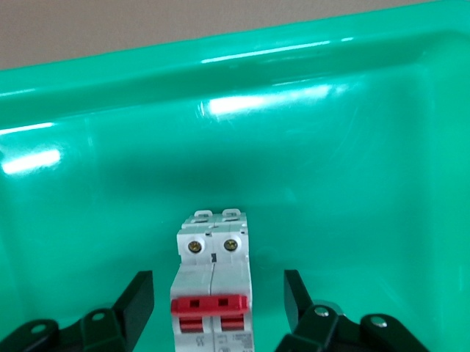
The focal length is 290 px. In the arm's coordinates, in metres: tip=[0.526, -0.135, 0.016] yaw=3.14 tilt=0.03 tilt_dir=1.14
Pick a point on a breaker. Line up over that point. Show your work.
Breaker: pixel (211, 281)
Where the gripper would land: (218, 280)
Offset right in the image ≈ 0.000 m
Offset up in the image ≈ 0.016 m
Image right, in the arm's axes = (cos(yaw), sin(yaw)) = (cos(3.14), sin(3.14)) = (-1.000, 0.002)
Image up, in the arm's axes = (-sin(yaw), cos(yaw)) = (-0.002, -1.000)
Move = offset right × image right + offset up × image up = 0.000 × (-1.000, 0.002) + 0.016 × (-0.002, -1.000) = (0.000, -0.016) m
New position = tip + move = (0.526, -0.135) + (0.000, -0.016) = (0.526, -0.151) m
Length of the move = √(0.000² + (-0.016)²) = 0.016 m
Already lined up (within 0.02 m)? 0.016 < 0.02, so yes
